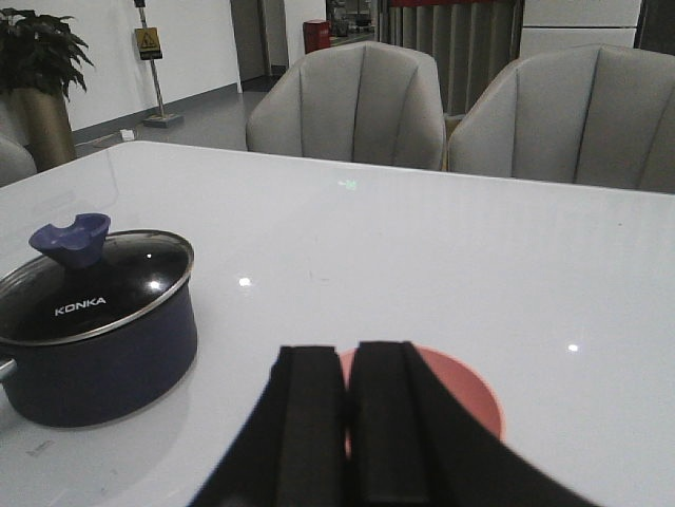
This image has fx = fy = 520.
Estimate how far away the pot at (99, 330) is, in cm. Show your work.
Physical size ≈ 17.0 cm
Edges: (98, 213), (98, 423)
Size in pixels = 423 − 213 = 210 px
Distance = focal length × physical size ÷ size in pixels = 520 × 17.0 ÷ 210 = 42.1 cm
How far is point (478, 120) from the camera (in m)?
1.073
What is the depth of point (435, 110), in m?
1.107
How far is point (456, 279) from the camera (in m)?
0.590
